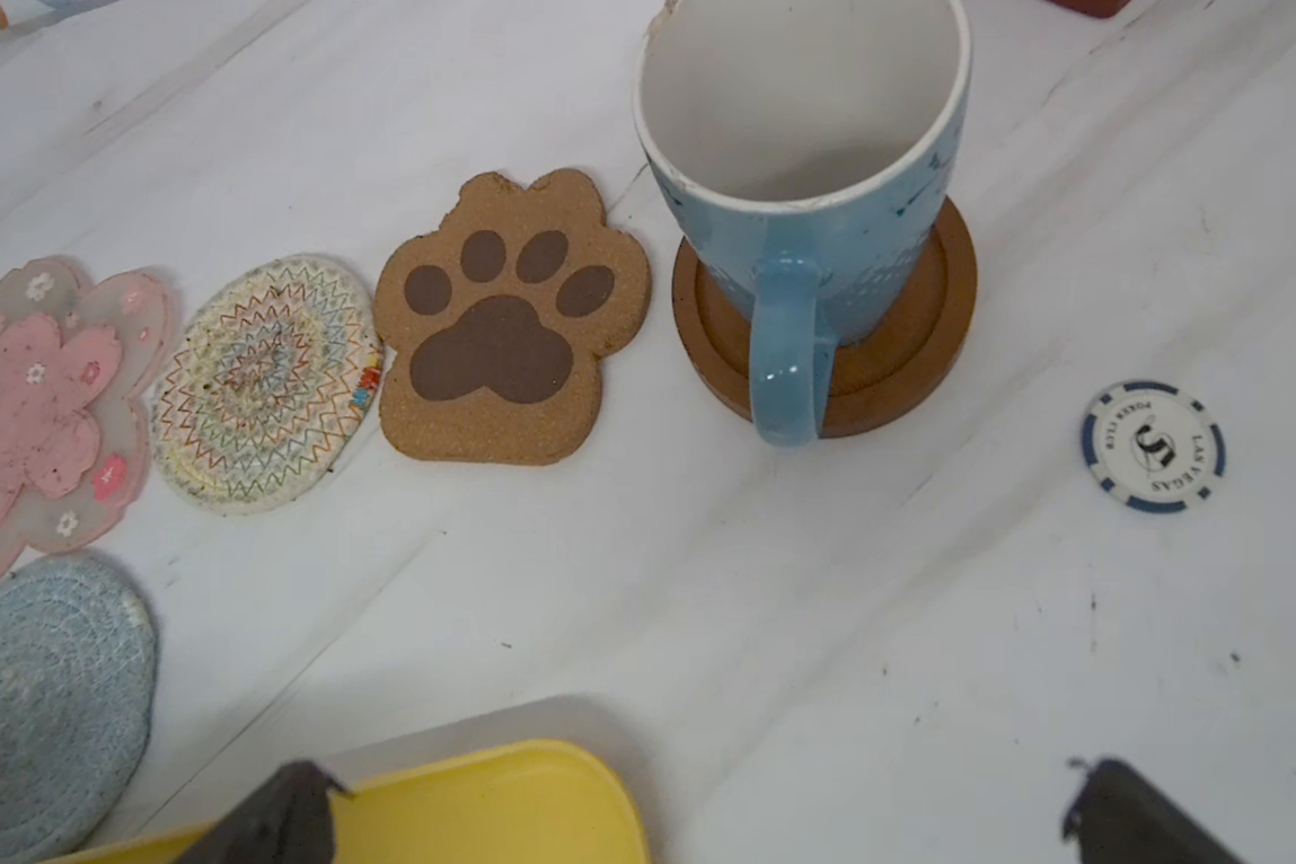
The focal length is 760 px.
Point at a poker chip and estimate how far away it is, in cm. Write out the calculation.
Position in the image: (1152, 446)
Opposite edges: (1123, 503), (1180, 390)
Size in pixels = √((1180 - 1123)² + (503 - 390)²) = 127 px
Real size ≈ 4.0 cm
Depth = focal length · real size / size in pixels = 760 · 4.0 / 127 = 23.9 cm
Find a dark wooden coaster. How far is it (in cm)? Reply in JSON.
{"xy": [906, 342], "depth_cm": 26.0}
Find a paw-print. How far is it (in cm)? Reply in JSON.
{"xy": [507, 322], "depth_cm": 30.2}
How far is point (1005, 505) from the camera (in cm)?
24.3
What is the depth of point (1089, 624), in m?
0.23
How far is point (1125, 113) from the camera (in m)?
0.28
